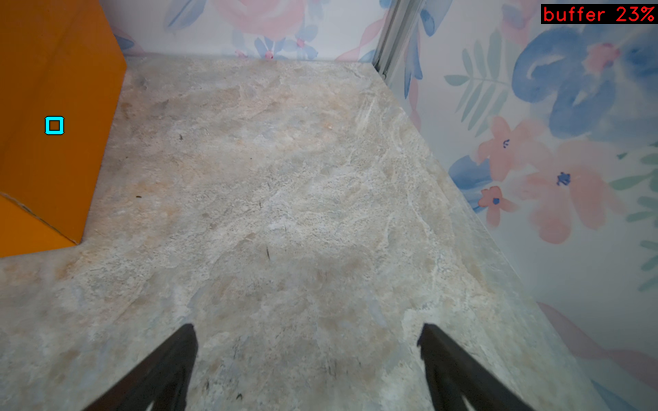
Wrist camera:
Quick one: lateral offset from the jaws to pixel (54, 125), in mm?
192 left
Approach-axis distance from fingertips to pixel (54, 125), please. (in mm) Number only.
111
